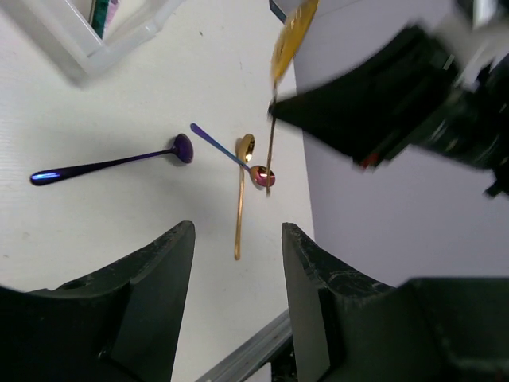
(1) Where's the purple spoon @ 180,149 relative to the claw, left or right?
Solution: Left
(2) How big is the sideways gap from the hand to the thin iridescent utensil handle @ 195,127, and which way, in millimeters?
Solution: Left 71 mm
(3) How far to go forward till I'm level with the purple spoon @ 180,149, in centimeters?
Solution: 20.6 cm
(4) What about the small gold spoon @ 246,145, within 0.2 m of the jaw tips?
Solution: No
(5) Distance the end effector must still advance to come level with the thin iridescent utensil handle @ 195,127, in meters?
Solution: 0.265 m
